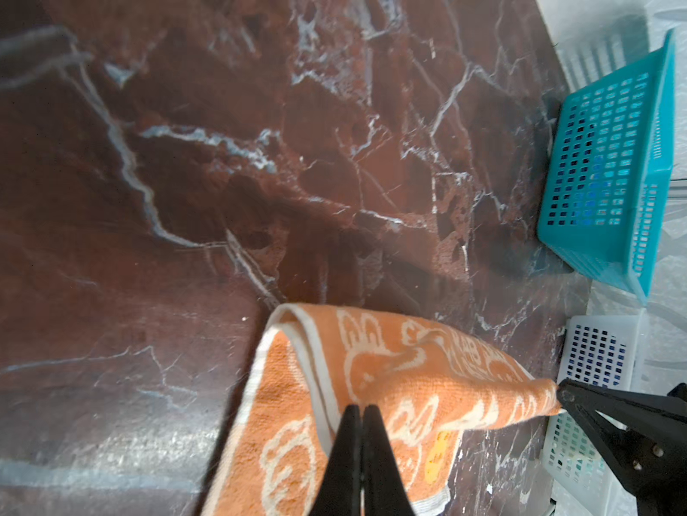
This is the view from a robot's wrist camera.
<question>Answer this for the image: pixel 42,209 closer to the camera than pixel 566,446? Reply YES or NO.</question>
<answer>YES</answer>
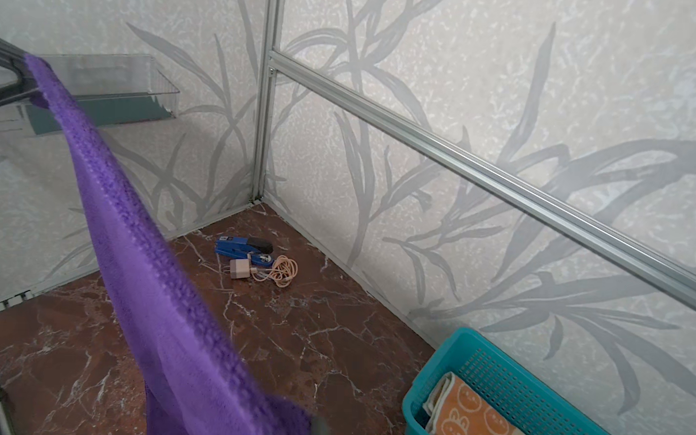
<question>Answer this for the image: pixel 652,199 closer to the camera than pixel 477,119? Reply YES or NO.</question>
<answer>YES</answer>
